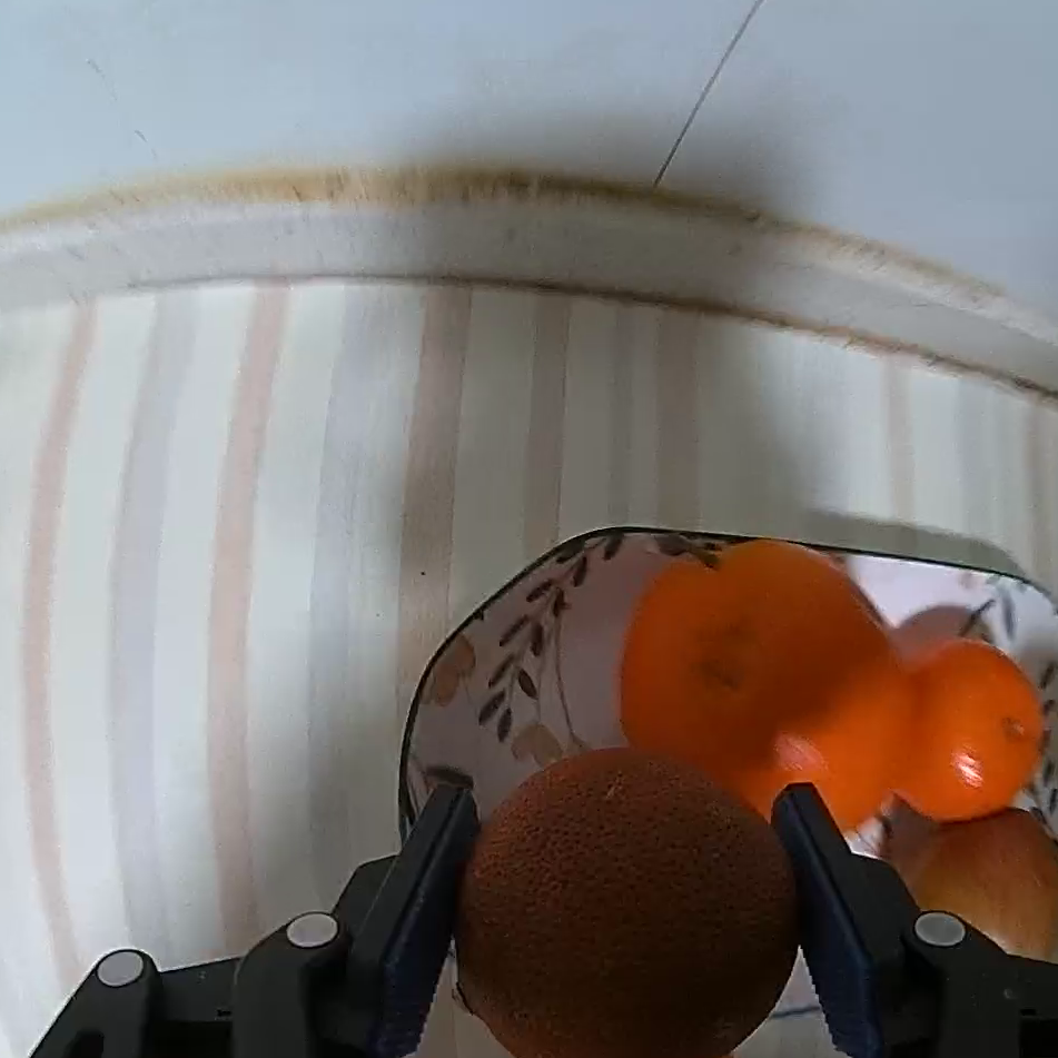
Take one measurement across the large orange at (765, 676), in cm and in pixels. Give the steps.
Physical size ≈ 7.1 cm
Edge pixels: (624, 650), (905, 703)
Size in pixels = √((905 - 624)² + (703 - 650)²) = 286 px
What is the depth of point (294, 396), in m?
0.194
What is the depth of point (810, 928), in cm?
8.7
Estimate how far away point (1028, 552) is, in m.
0.265
